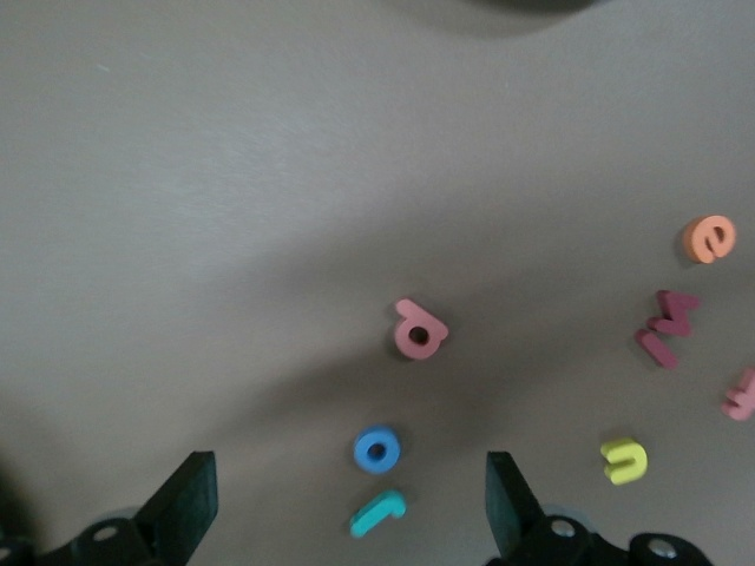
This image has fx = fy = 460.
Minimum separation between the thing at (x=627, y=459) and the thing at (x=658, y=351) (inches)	1.8
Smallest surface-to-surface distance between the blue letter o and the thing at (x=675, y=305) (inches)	6.2
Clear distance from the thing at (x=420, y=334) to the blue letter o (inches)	1.7
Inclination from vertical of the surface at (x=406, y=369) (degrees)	90
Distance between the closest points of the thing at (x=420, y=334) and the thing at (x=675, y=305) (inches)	4.7
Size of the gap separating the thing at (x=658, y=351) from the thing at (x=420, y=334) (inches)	4.5
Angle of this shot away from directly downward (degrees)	10
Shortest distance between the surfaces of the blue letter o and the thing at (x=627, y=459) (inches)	4.8
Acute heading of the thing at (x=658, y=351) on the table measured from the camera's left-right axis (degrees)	42
